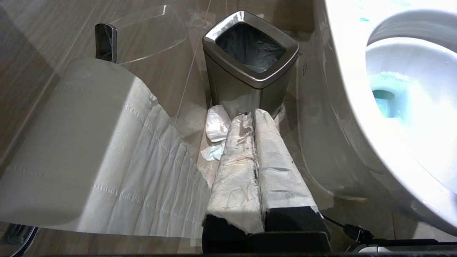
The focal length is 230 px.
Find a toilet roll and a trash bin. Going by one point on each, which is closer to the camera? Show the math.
Toilet roll: pixel (102, 176), depth ~ 13.2 cm
Trash bin: pixel (251, 52), depth ~ 70.5 cm
Comparison: 13.2 < 70.5
Answer: toilet roll
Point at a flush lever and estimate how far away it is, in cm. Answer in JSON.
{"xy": [105, 29], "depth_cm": 15.2}
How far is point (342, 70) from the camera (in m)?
0.39
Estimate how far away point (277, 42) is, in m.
0.61
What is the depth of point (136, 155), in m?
0.17
